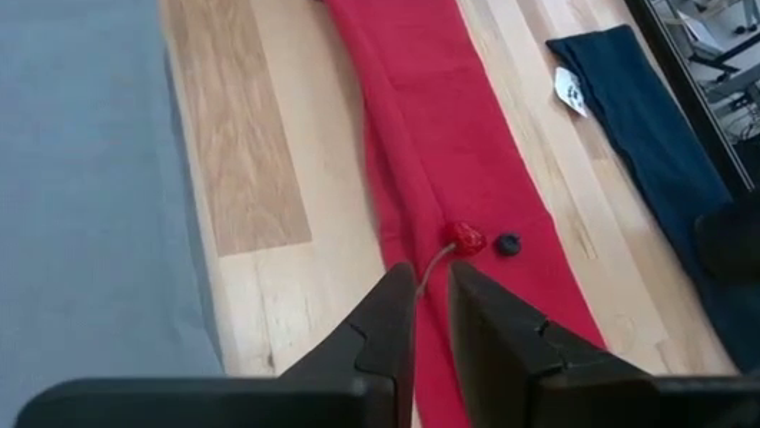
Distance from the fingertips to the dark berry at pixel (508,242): 18.7 cm.
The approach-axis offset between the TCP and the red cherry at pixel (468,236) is 13.6 cm.
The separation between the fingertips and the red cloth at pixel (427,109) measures 20.1 cm.
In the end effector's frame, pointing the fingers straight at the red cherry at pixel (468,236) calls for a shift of 3.4 cm right and 5.4 cm down.
